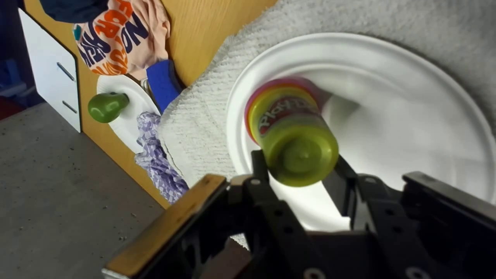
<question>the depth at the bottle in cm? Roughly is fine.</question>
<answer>14</answer>
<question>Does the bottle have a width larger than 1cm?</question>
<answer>yep</answer>
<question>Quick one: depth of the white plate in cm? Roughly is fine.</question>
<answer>17</answer>
